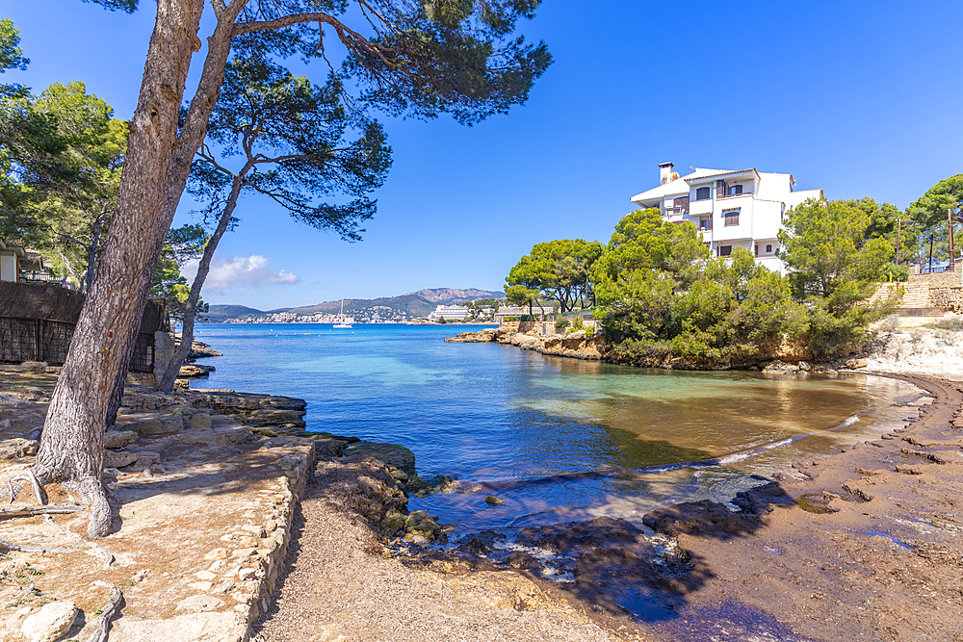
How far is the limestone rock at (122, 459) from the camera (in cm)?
520.3
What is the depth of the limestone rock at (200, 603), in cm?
282.8
